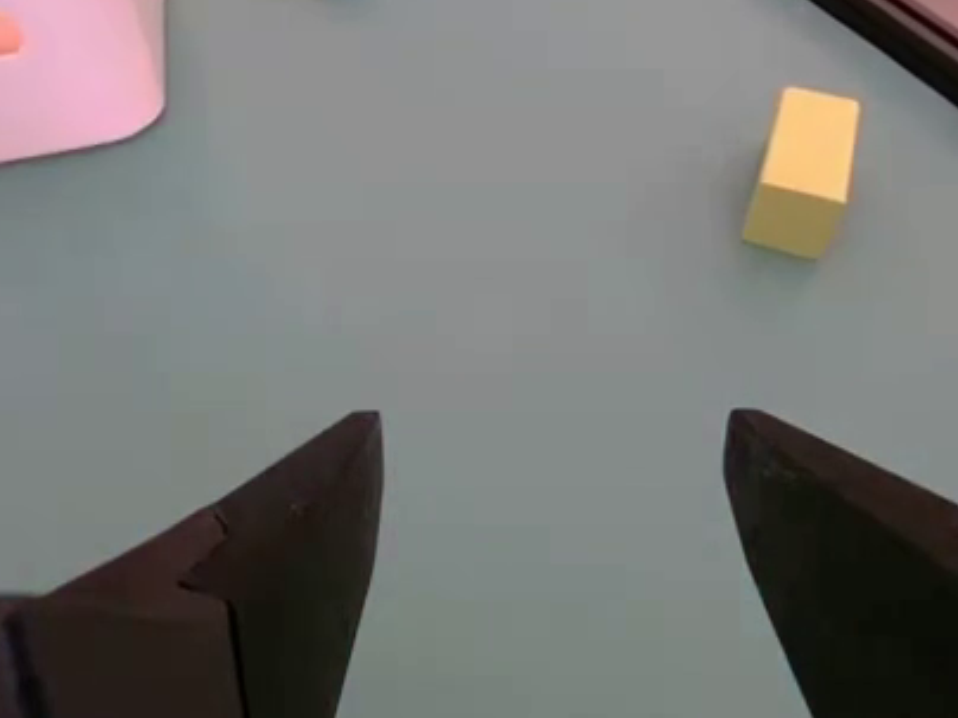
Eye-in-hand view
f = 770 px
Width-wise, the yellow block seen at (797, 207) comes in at 1.1 inches.
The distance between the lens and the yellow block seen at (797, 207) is 10.7 inches.
